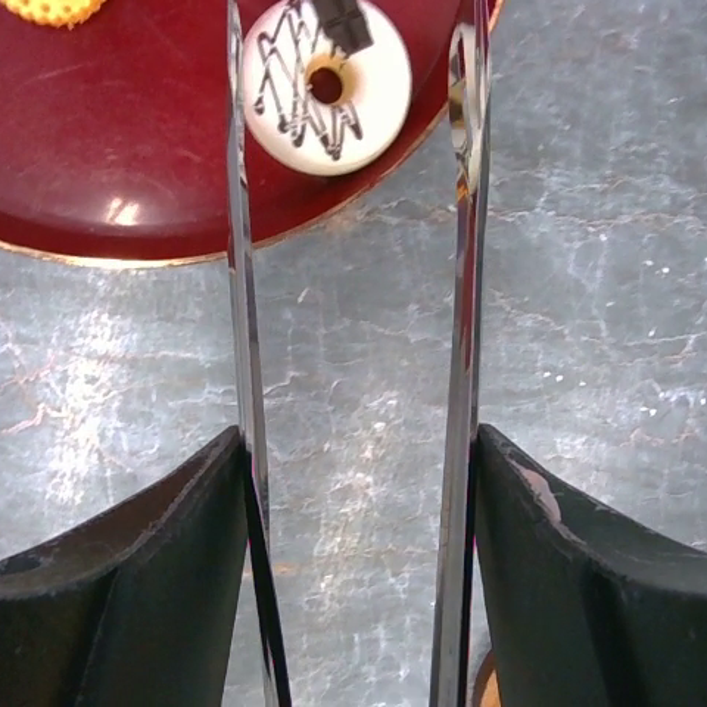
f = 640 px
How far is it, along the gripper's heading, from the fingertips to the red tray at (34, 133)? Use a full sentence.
Along the tool axis, the red tray at (34, 133) sits beyond the tool tip by 14.1cm.

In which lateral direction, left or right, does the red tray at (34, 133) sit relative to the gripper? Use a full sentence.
The side of the gripper that the red tray at (34, 133) is on is the left.

